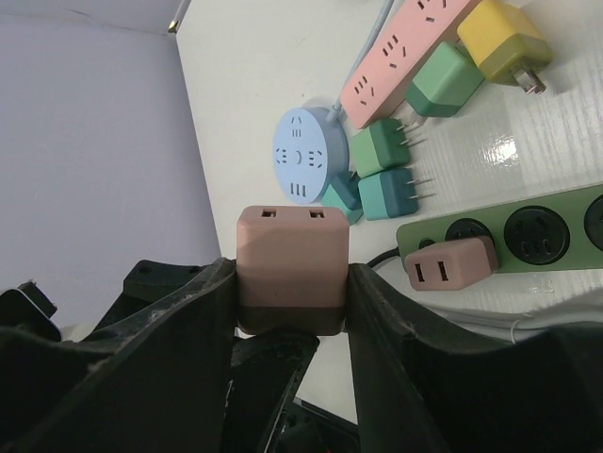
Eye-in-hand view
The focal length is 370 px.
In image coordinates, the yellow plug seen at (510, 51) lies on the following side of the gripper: right.
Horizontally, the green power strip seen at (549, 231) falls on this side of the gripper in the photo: right
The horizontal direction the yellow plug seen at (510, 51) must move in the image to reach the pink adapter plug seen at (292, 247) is left.
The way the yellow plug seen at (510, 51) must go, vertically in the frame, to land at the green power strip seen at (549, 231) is down.
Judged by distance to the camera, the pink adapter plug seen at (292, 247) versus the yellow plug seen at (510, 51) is closer.
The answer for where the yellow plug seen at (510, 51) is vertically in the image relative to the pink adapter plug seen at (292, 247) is up.
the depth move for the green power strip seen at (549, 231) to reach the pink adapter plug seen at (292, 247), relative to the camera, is closer
